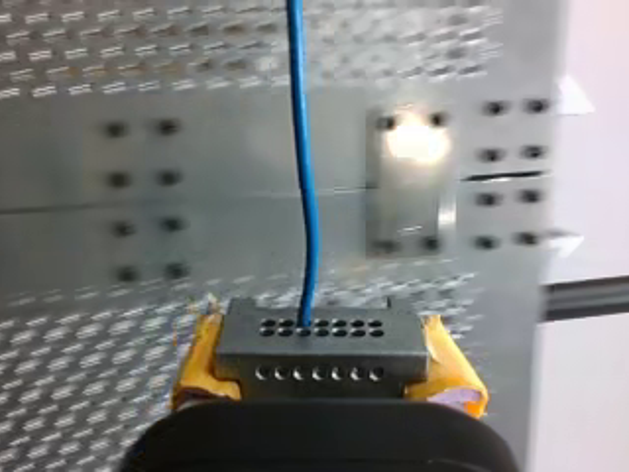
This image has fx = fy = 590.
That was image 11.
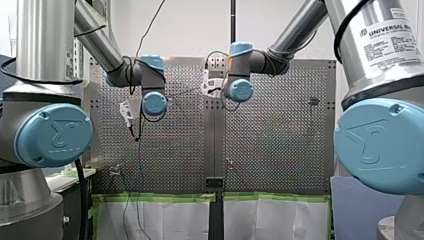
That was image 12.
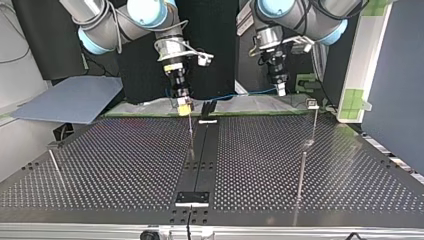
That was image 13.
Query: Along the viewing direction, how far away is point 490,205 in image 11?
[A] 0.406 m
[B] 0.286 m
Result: A
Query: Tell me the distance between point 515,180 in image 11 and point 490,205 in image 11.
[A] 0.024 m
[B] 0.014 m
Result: A
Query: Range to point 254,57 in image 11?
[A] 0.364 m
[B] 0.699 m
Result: A
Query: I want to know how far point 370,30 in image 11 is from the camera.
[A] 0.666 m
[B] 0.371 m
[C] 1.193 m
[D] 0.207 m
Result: B
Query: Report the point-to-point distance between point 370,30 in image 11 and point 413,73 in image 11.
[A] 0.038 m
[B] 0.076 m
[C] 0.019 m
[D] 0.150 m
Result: A
